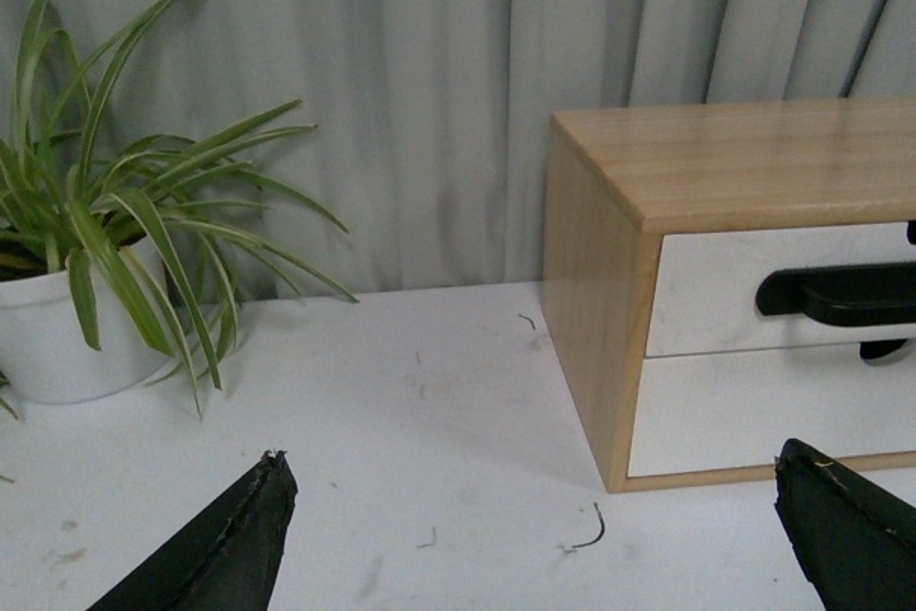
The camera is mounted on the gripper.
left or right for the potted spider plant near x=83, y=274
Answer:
Left
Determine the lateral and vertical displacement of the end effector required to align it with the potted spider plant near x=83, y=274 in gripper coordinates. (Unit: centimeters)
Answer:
27.2 cm left, 11.2 cm down
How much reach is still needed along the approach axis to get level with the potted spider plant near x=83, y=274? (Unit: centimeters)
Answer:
30.0 cm
